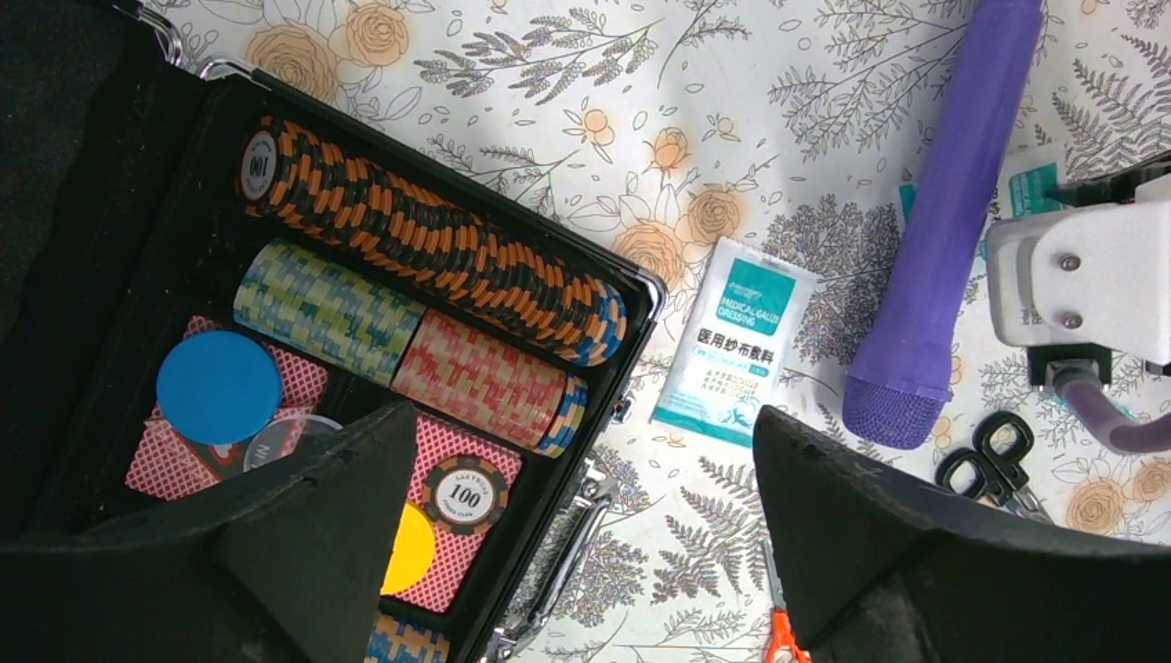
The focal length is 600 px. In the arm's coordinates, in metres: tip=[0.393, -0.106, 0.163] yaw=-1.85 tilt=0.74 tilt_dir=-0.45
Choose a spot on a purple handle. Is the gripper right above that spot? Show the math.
Purple handle: at (901, 365)
Where the gripper would land: (543, 341)
Offset right in the picture ≈ 0.170 m
Offset up in the picture ≈ -0.014 m
Picture right, in the arm's axes = (cos(yaw), sin(yaw)) = (cos(-1.85), sin(-1.85)) = (-0.276, -0.961)
Picture up, in the arm's axes = (-sin(yaw), cos(yaw)) = (0.961, -0.276)
Move = offset right · picture right + offset up · picture up = 0.170 · (-0.276, -0.961) + (-0.014) · (0.961, -0.276) = (-0.060, -0.160) m
Goal = tip + move = (0.393, -0.106) + (-0.060, -0.160) = (0.333, -0.266) m
Distance to move = √((-0.060)² + (-0.160)²) = 0.171 m
Lined up (within 0.02 m)? 0.171 ≥ 0.02, so no
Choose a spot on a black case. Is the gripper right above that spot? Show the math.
Black case: at (156, 241)
Where the gripper would land: (543, 341)
Offset right in the picture ≈ -0.149 m
Offset up in the picture ≈ 0.044 m
Picture right, in the arm's axes = (cos(yaw), sin(yaw)) = (cos(-1.85), sin(-1.85)) = (-0.276, -0.961)
Picture up, in the arm's axes = (-sin(yaw), cos(yaw)) = (0.961, -0.276)
Move = offset right · picture right + offset up · picture up = -0.149 · (-0.276, -0.961) + 0.044 · (0.961, -0.276) = (0.083, 0.131) m
Goal = tip + move = (0.393, -0.106) + (0.083, 0.131) = (0.476, 0.025) m
Distance to move = √(0.083² + 0.131²) = 0.155 m
Lined up (within 0.02 m)? 0.155 ≥ 0.02, so no
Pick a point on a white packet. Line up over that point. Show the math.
White packet: at (758, 290)
Where the gripper would land: (543, 341)
Offset right in the picture ≈ 0.112 m
Offset up in the picture ≈ 0.020 m
Picture right, in the arm's axes = (cos(yaw), sin(yaw)) = (cos(-1.85), sin(-1.85)) = (-0.276, -0.961)
Picture up, in the arm's axes = (-sin(yaw), cos(yaw)) = (0.961, -0.276)
Move = offset right · picture right + offset up · picture up = 0.112 · (-0.276, -0.961) + 0.020 · (0.961, -0.276) = (-0.012, -0.113) m
Goal = tip + move = (0.393, -0.106) + (-0.012, -0.113) = (0.381, -0.219) m
Distance to move = √((-0.012)² + (-0.113)²) = 0.114 m
Lined up already (within 0.02 m)? 0.114 ≥ 0.02, so no
